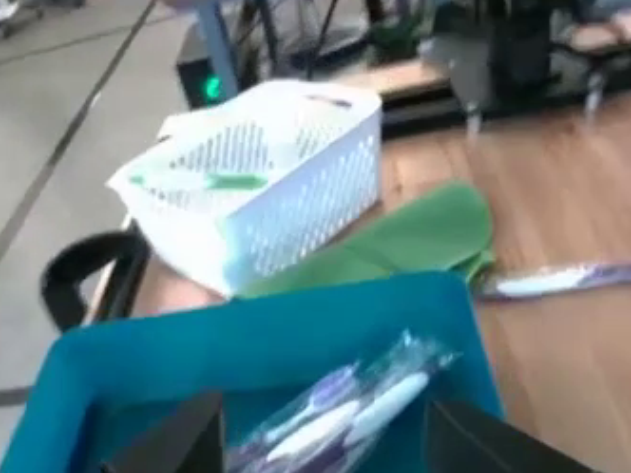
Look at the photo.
With respect to the gripper tips, the lateral displacement of the green cloth at column 400, row 242 is 8.6 cm right.
The remaining forward travel before the fingers are even with the green cloth at column 400, row 242 is 36.6 cm.
